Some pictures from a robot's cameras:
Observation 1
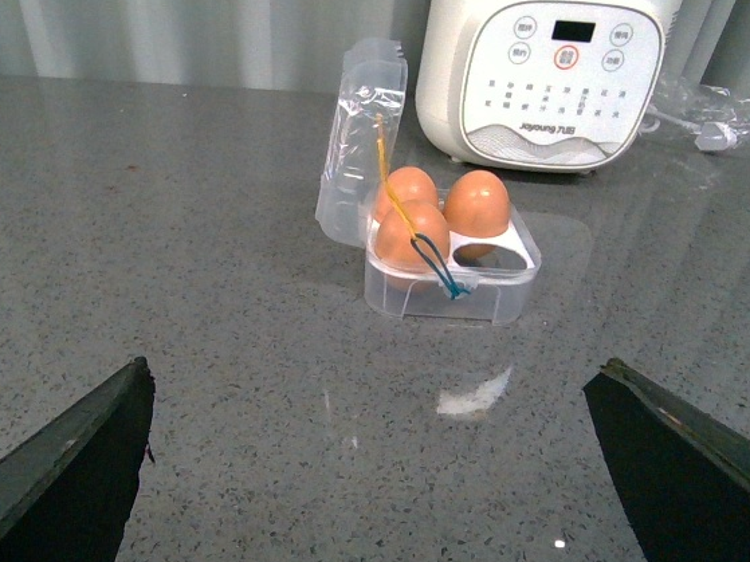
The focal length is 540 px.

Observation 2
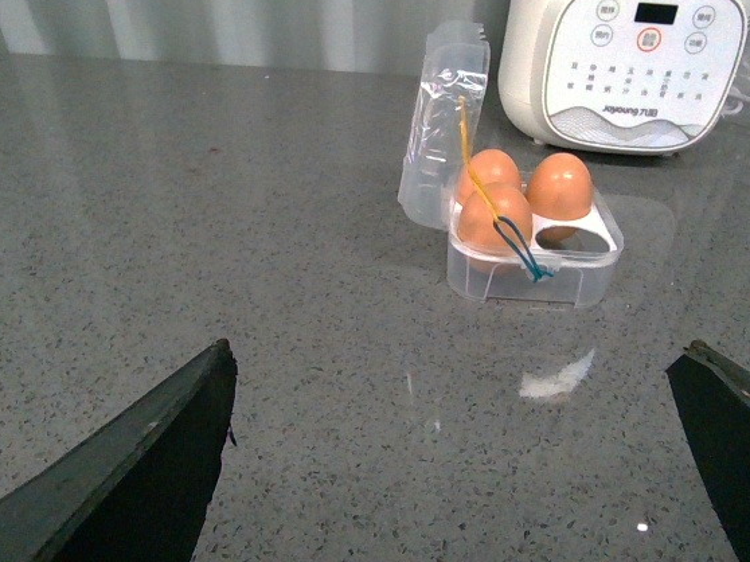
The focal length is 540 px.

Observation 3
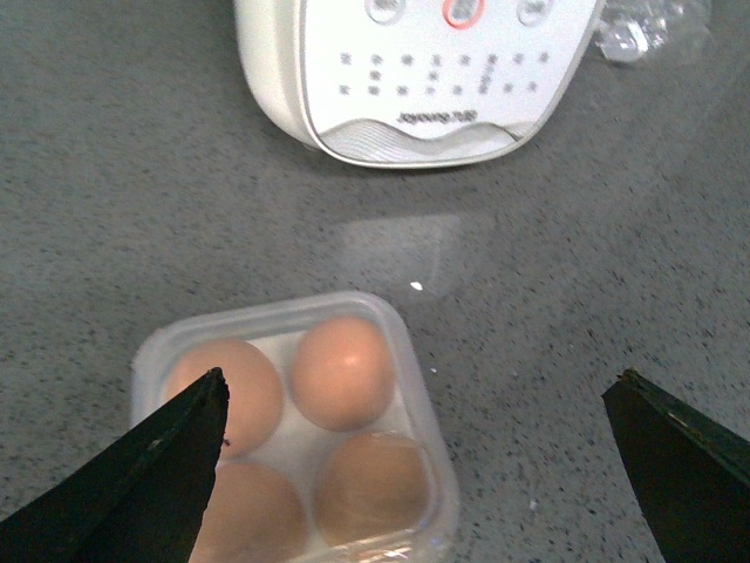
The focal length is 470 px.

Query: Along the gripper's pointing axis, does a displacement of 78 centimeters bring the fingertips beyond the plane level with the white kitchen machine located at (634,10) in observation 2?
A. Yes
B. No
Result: A.
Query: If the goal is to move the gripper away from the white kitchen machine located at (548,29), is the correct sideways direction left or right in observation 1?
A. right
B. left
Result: B.
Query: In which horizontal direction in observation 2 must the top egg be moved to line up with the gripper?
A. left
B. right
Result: A.
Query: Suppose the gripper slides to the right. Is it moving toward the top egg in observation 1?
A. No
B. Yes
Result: B.
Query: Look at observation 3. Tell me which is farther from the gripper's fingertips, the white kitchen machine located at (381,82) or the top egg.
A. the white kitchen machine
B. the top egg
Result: A.
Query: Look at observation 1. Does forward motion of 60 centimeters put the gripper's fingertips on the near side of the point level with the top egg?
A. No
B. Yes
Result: A.
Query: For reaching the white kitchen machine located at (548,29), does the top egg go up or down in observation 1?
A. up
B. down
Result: A.
